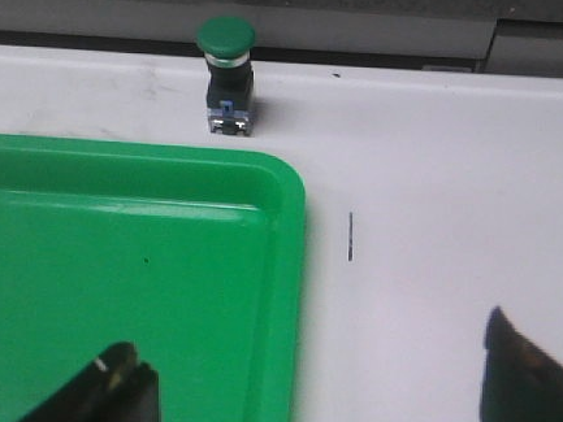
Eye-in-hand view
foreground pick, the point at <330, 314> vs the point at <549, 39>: The point at <330, 314>
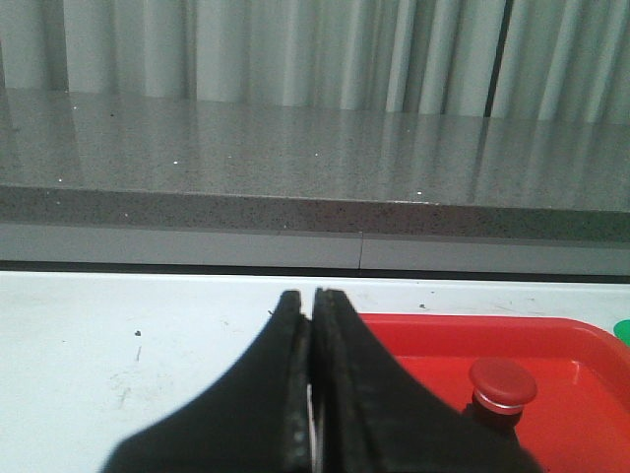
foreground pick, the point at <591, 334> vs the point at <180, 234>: The point at <591, 334>
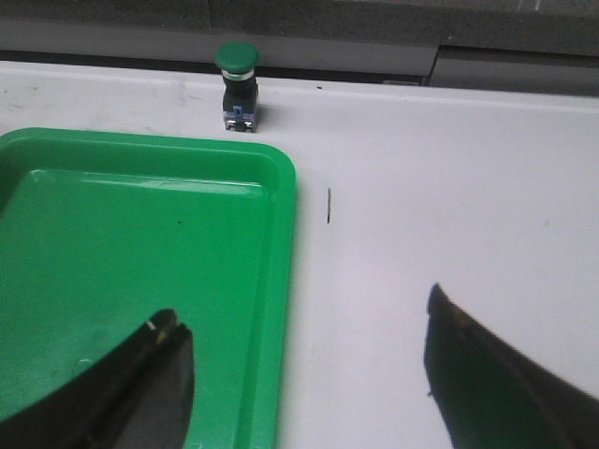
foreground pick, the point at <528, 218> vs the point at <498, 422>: The point at <498, 422>
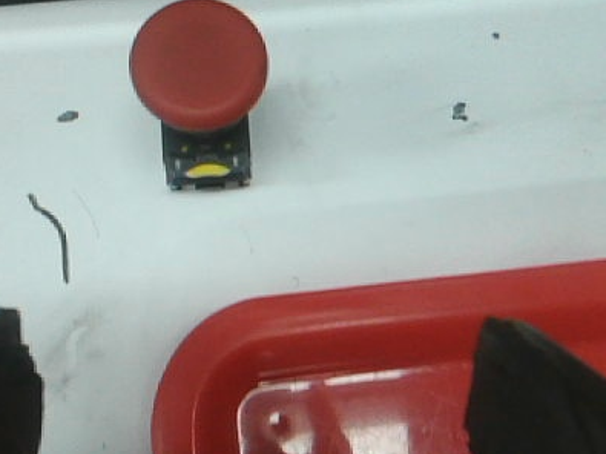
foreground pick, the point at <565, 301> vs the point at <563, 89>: The point at <565, 301>
